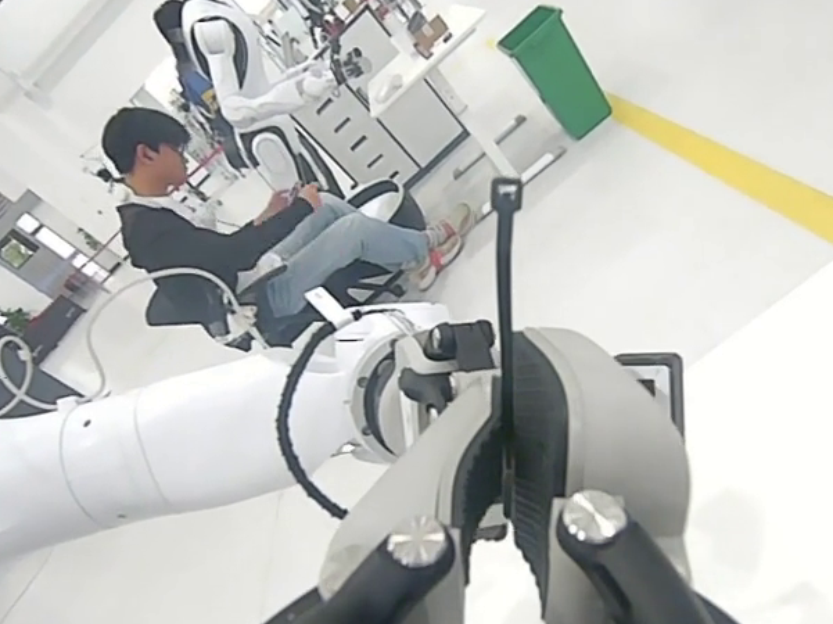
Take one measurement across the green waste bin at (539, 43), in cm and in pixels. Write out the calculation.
Real span ~ 48.6 cm
Opposite edges: (524, 21), (603, 121)
Apparent span = sqrt((603 - 524)**2 + (121 - 21)**2) = 127 px
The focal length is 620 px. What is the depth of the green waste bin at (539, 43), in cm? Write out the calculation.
Depth = focal length * real span / apparent span = 620 * 48.6 / 127 = 237.3 cm
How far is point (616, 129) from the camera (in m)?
2.421
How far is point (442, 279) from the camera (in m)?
2.546
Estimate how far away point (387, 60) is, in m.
2.851
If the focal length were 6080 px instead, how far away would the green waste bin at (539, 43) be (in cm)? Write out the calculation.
Depth = focal length * real span / apparent span = 6080 * 48.6 / 127 = 2326.7 cm
